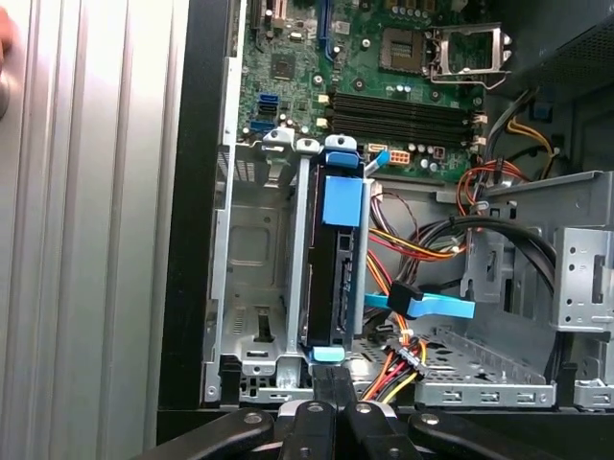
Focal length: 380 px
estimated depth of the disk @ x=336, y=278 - 210 mm
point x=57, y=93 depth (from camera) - 331 mm
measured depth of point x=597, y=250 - 221 mm
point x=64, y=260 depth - 332 mm
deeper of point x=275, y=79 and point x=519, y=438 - point x=275, y=79
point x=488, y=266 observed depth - 328 mm
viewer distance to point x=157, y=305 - 343 mm
